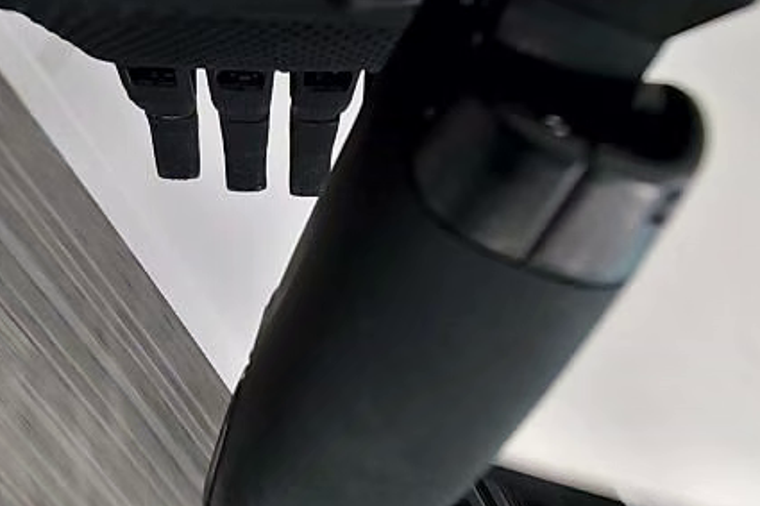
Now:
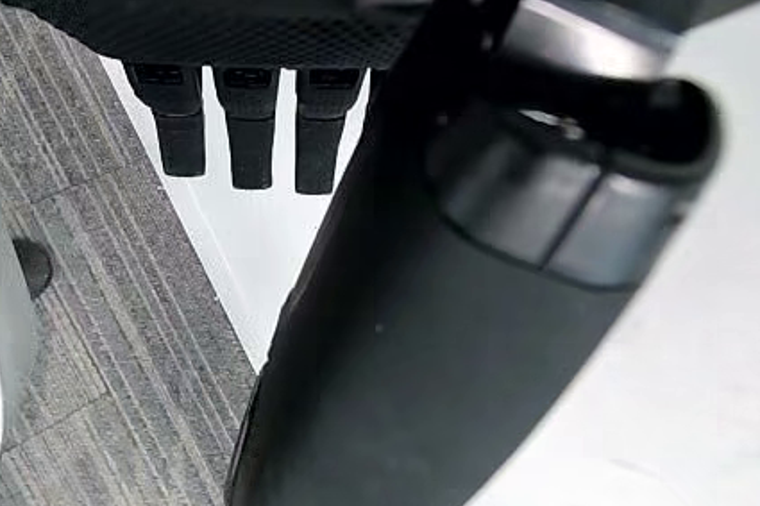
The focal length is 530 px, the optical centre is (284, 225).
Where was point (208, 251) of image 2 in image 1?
[92, 165]
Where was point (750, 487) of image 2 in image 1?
hidden
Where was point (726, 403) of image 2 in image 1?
hidden
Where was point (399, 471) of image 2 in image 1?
on the gripper
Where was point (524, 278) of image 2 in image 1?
on the gripper
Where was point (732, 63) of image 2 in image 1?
out of view
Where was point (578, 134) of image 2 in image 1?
on the gripper
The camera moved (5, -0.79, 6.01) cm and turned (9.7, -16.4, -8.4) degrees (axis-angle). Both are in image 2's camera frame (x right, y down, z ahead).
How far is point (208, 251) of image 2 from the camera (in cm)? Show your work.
In image 1: (92, 165)
Lens distortion: small
Corrected for the turn = (92, 165) rotated by (-9.7, 16.4, 8.4) degrees = (256, 241)
Disparity in x = 256 - 208 = 48 px
Pixels from centre = 256 - 284 = -28 px
Depth = (focal length * move right - pixels from centre * move ahead) / disparity = (530 * 5 - (-28) * 6.01) / 48 = (2650 - (-168.28)) / 48 = 2818.28 / 48 = 58.7 cm
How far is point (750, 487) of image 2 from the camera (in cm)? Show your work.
In image 1: hidden, so can't triangulate
Estimated depth: about 17.0 cm
